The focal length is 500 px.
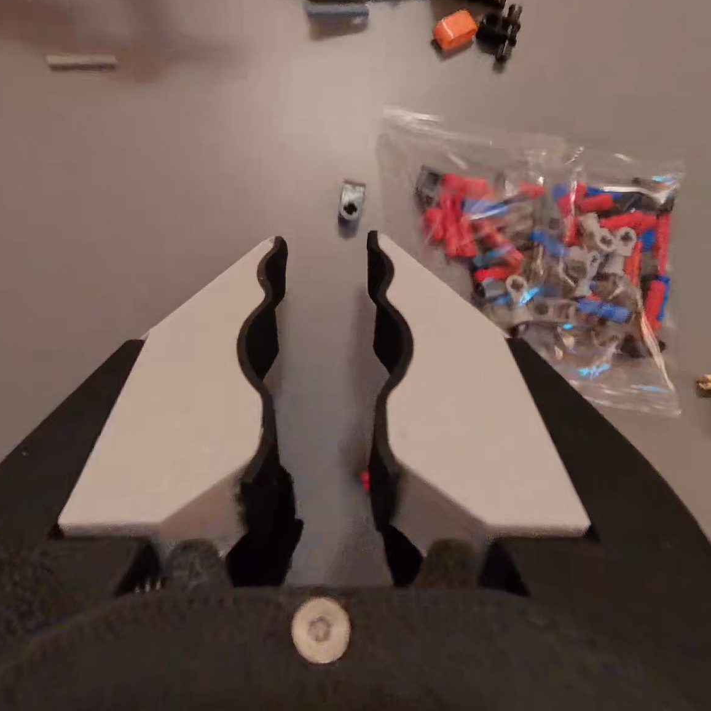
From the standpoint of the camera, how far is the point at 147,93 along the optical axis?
0.165 metres

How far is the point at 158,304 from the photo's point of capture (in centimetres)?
16.2

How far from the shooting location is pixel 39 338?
15.8 cm

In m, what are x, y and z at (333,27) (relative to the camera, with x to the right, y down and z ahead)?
(-0.009, -0.126, 0.173)

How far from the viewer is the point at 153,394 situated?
0.081 meters

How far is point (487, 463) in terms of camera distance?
0.075m

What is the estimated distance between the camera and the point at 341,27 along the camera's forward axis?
0.174 m

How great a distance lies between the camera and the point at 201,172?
16.6cm

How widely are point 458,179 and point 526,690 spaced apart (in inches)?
6.21

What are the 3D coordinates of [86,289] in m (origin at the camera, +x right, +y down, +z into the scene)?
(-0.091, -0.023, 0.160)

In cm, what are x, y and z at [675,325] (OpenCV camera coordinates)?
(11.1, -1.3, 18.1)

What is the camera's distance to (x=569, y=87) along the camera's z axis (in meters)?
0.182

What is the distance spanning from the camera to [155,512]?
0.066 meters

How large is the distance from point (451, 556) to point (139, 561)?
3.7 cm
